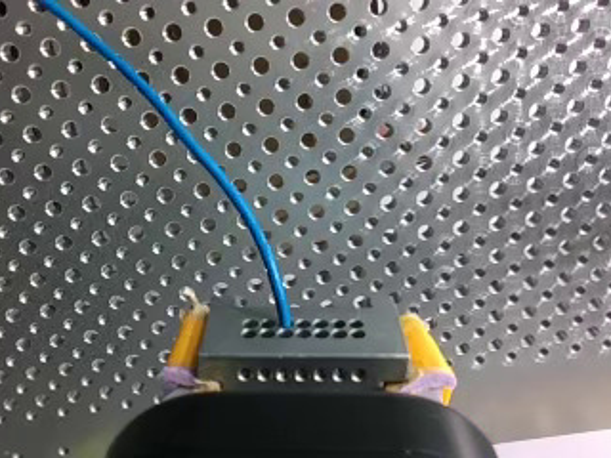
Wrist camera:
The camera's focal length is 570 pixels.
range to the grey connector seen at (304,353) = 12.0 cm.
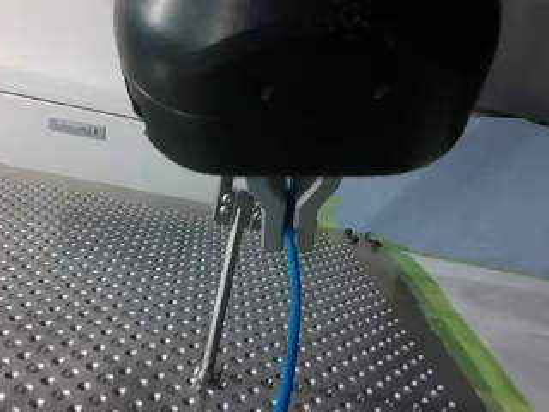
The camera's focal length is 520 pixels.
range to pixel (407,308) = 51.3 cm.
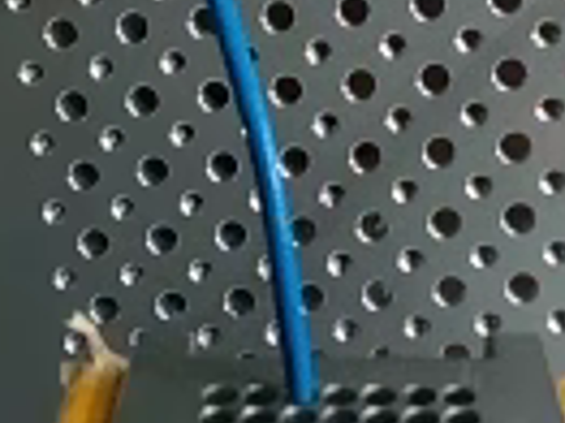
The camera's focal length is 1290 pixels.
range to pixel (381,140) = 35.0 cm.
